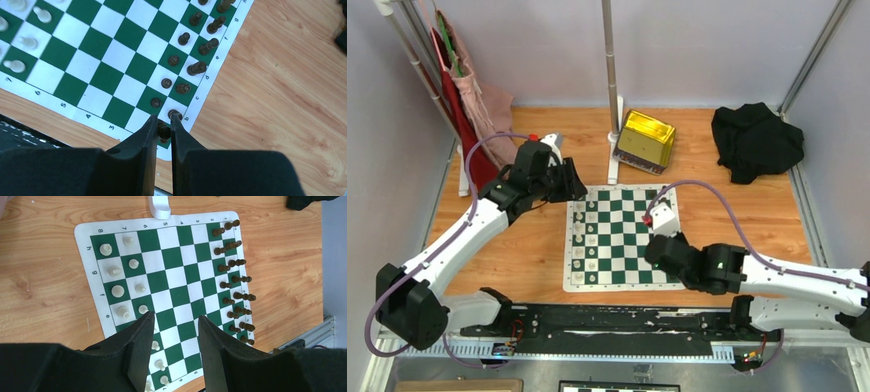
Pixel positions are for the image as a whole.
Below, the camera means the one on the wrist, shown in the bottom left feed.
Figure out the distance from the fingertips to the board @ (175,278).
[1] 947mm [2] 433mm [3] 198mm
[3]
